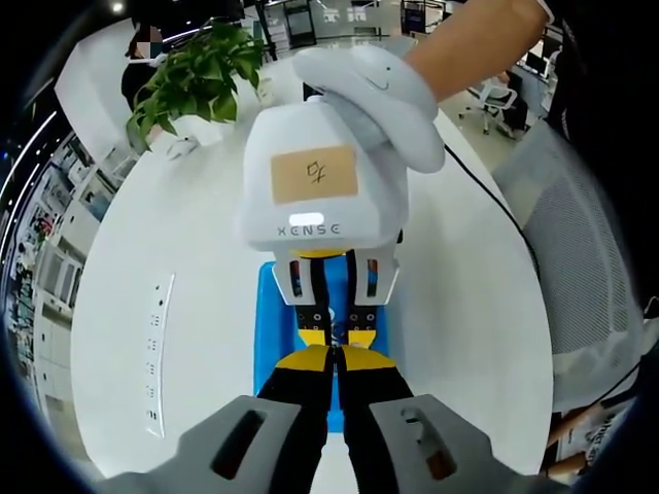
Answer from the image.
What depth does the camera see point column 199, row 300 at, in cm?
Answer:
Roughly 26.5 cm from the viewpoint.
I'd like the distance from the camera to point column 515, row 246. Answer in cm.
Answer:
The depth is 24.7 cm.
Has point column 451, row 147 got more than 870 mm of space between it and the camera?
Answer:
no
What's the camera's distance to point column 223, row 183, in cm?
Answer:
About 38.3 cm.
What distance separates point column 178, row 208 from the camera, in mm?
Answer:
Roughly 373 mm from the viewpoint.
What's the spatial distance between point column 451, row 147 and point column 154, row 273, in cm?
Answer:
roughly 62.5 cm
